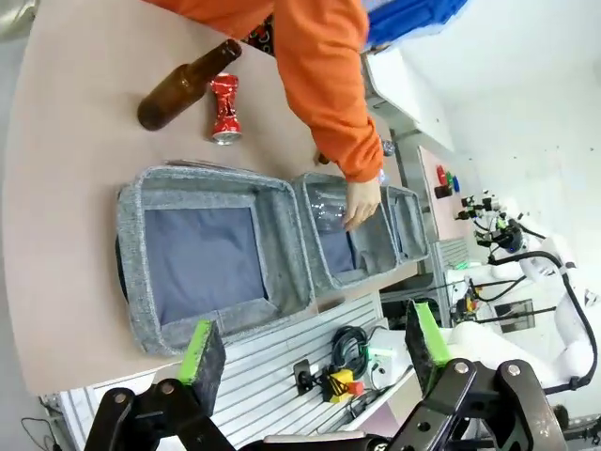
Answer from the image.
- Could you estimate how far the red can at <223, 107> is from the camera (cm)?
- 52.9 centimetres
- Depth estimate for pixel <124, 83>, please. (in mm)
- 428 millimetres
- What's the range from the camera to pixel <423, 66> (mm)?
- 2781 millimetres
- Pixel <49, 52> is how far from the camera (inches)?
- 13.0 inches
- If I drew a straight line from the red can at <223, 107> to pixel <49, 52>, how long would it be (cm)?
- 30.0 centimetres
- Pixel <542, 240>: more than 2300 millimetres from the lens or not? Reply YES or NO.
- NO
